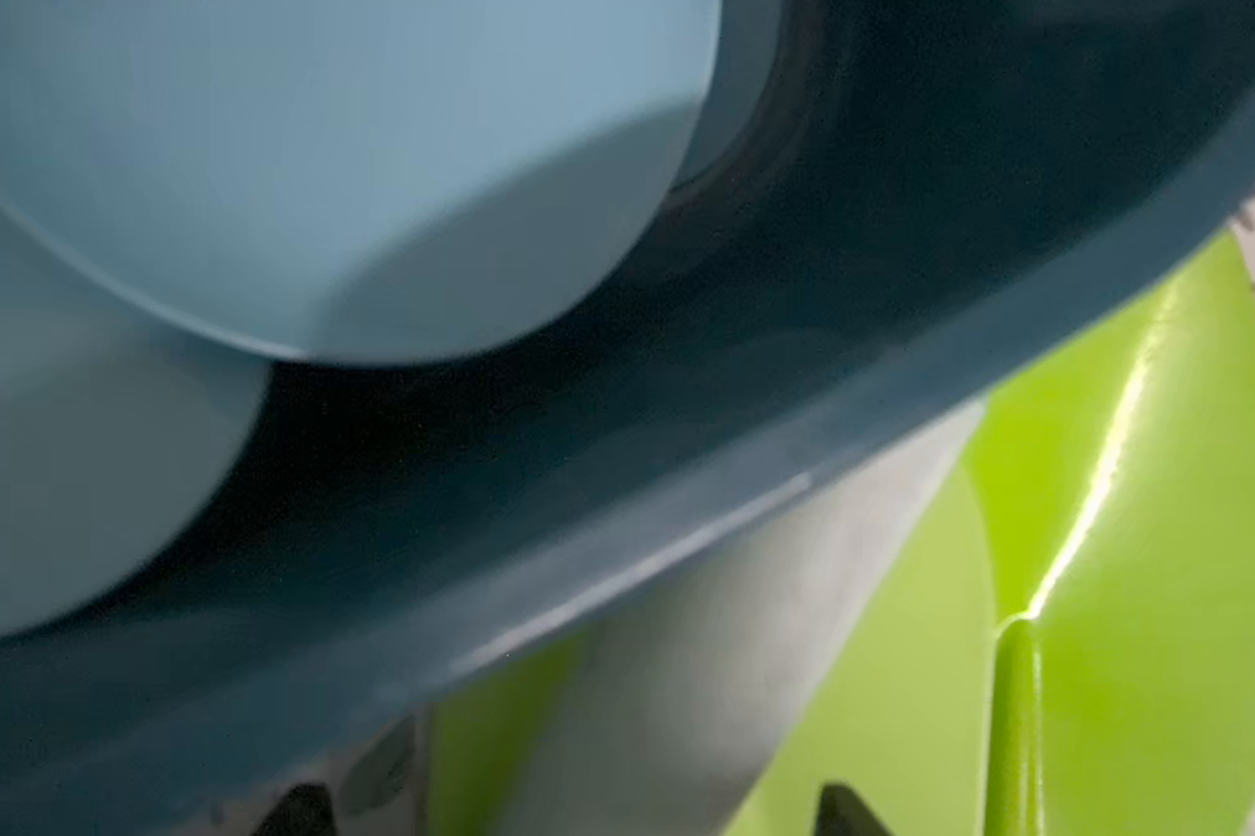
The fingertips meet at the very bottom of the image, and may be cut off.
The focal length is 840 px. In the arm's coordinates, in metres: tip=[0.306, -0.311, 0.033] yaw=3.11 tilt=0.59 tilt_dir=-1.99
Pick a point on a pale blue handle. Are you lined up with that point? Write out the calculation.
Pale blue handle: pixel (645, 693)
Spot straight below the gripper: (566, 826)
Error right in the picture: about 0.004 m
Error up in the picture: about 0.017 m
Picture right, in the arm's axes = (cos(yaw), sin(yaw)) = (cos(3.11), sin(3.11)) = (-1.000, 0.032)
Picture up, in the arm's axes = (-sin(yaw), cos(yaw)) = (-0.032, -1.000)
Move = error right * picture right + error up * picture up = 0.004 * (-1.000, 0.032) + 0.017 * (-0.032, -1.000) = (-0.005, -0.017) m
Goal = tip + move = (0.306, -0.311) + (-0.005, -0.017) = (0.301, -0.328) m
Length of the move = sqrt((-0.005)^2 + (-0.017)^2) = 0.018 m
Lined up (within 0.02 m)? 0.018 < 0.02, so yes
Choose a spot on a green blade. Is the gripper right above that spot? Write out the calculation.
Green blade: pixel (1140, 577)
Spot straight below the gripper: (566, 826)
Error right in the picture: about 0.088 m
Error up in the picture: about 0.021 m
Picture right, in the arm's axes = (cos(yaw), sin(yaw)) = (cos(3.11), sin(3.11)) = (-1.000, 0.032)
Picture up, in the arm's axes = (-sin(yaw), cos(yaw)) = (-0.032, -1.000)
Move = error right * picture right + error up * picture up = 0.088 * (-1.000, 0.032) + 0.021 * (-0.032, -1.000) = (-0.089, -0.018) m
Goal = tip + move = (0.306, -0.311) + (-0.089, -0.018) = (0.217, -0.329) m
Length of the move = sqrt((-0.089)^2 + (-0.018)^2) = 0.091 m
Lined up (within 0.02 m)? 0.091 >= 0.02, so no
